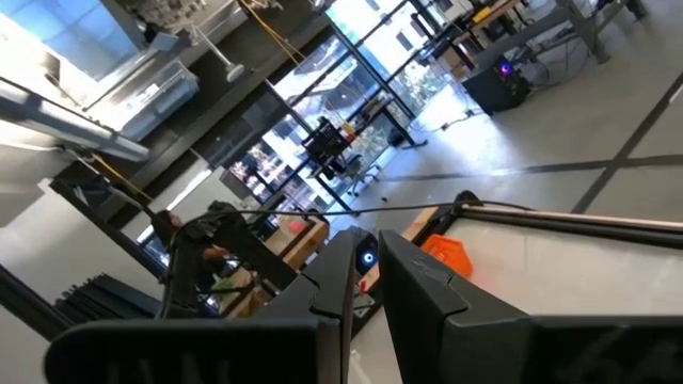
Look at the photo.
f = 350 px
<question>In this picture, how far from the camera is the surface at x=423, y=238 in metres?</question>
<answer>0.78 m</answer>
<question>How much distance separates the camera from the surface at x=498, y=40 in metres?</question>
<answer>3.11 m</answer>
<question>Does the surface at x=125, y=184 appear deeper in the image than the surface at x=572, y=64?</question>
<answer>Yes</answer>
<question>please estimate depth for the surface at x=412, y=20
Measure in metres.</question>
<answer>3.86 m</answer>
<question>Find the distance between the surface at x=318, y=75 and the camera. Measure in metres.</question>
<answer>3.76 m</answer>
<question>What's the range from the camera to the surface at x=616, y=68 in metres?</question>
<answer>2.25 m</answer>
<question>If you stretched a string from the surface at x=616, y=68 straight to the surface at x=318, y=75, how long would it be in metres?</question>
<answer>2.59 m</answer>
